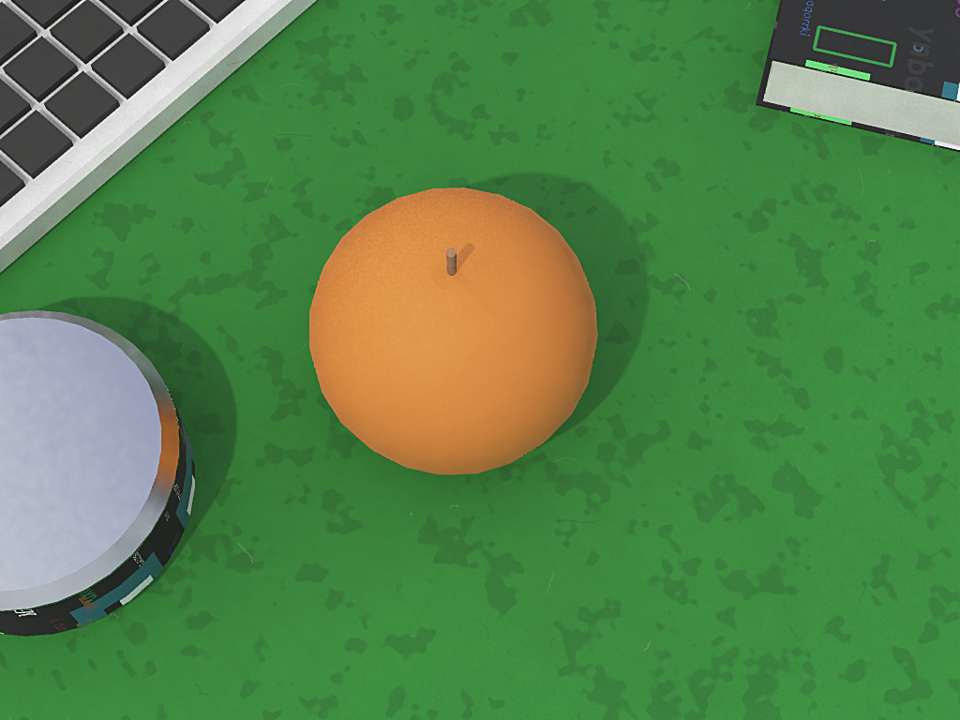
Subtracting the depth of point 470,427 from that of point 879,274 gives 77mm.
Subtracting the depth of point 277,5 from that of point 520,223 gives -90mm.
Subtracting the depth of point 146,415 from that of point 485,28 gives 92mm.
